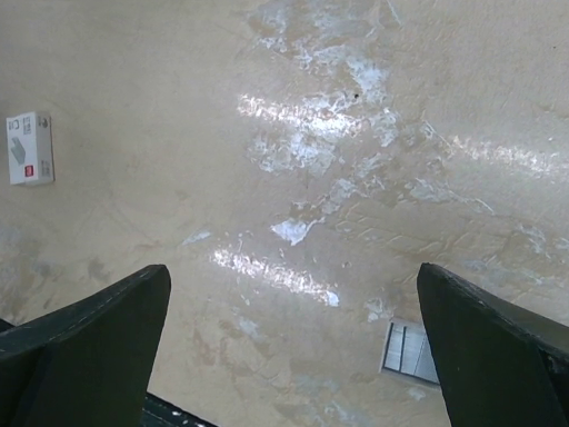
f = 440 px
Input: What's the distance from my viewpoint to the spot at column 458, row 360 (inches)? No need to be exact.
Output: I'd say 4 in.
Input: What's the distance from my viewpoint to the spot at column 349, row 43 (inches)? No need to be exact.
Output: I'd say 10 in.
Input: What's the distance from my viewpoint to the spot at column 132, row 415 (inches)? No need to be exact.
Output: I'd say 5 in.
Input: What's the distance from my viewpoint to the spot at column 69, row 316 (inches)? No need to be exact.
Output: I'd say 4 in.
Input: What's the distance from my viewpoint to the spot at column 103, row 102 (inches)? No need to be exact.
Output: I'd say 13 in.
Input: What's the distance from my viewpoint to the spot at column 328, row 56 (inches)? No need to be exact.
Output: I'd say 10 in.
